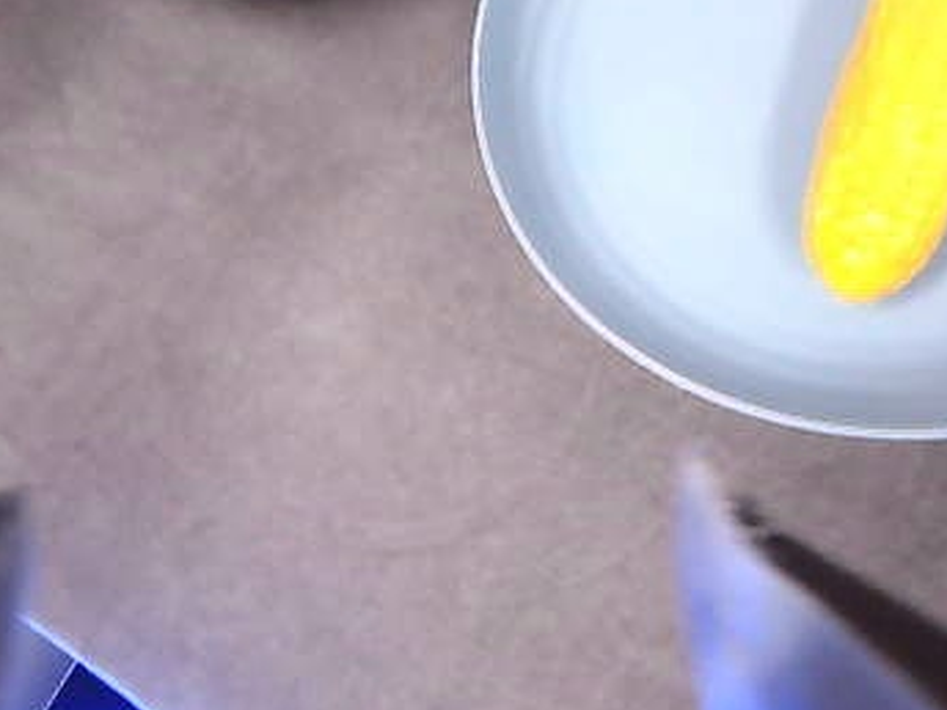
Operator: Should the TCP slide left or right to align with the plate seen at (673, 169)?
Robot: Right.
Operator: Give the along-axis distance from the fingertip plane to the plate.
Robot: Around 8.0in.
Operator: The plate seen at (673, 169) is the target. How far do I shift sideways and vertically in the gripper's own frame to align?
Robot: Right by 3.3in, then down by 0.8in.
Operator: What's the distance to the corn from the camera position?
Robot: Around 11.3in.
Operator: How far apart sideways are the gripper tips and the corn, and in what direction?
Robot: Right by 5.3in.
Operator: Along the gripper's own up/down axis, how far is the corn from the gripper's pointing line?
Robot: Up by 0.8in.
